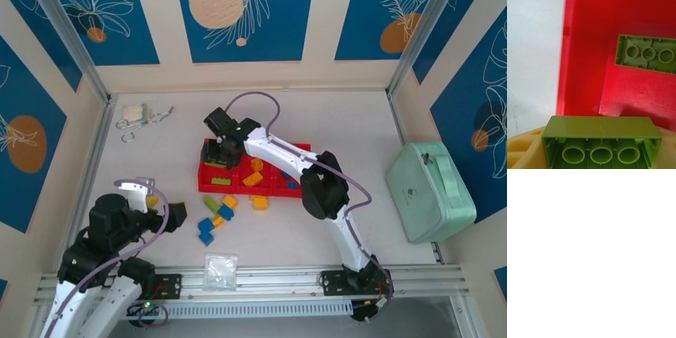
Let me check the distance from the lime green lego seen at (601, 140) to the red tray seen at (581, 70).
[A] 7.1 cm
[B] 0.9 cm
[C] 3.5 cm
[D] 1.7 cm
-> A
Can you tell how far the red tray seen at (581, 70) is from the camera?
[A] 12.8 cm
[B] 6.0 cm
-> A
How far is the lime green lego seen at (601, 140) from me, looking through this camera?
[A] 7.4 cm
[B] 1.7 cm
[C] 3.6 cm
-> A
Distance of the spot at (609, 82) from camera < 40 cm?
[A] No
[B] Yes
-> B
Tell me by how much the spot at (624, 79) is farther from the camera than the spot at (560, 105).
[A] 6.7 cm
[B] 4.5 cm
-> B
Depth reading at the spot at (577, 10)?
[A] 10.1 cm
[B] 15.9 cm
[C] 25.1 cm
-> A
